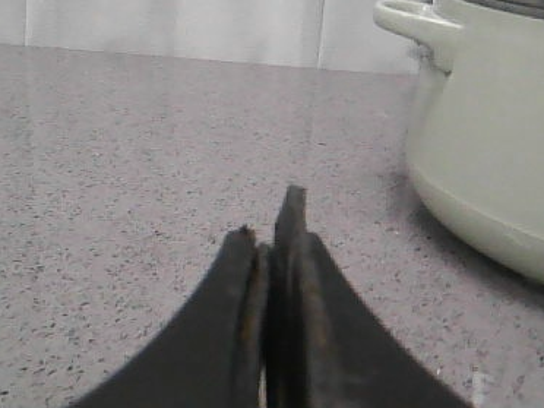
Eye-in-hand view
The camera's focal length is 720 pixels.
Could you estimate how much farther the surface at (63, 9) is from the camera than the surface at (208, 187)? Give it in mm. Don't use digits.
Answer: three hundred five millimetres
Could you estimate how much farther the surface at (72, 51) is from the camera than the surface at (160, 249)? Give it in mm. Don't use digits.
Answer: four hundred two millimetres
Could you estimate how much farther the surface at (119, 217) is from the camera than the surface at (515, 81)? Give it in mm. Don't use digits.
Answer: seventy-nine millimetres
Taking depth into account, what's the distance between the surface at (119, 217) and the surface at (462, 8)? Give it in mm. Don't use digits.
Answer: two hundred thirteen millimetres
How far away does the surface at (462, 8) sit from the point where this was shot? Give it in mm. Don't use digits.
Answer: three hundred forty-seven millimetres
